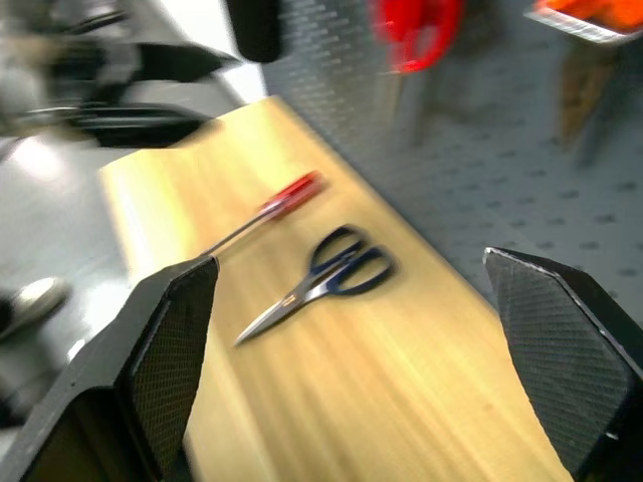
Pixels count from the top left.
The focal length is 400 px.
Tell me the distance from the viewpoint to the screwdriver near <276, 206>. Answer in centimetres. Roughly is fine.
About 48 cm
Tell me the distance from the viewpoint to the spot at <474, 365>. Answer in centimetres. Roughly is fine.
About 33 cm
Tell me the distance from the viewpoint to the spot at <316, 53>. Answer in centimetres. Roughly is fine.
About 49 cm
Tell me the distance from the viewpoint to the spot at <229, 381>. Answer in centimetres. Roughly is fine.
About 35 cm
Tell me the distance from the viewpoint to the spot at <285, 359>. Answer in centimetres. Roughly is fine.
About 36 cm
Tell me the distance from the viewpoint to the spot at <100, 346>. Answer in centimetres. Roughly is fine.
About 6 cm
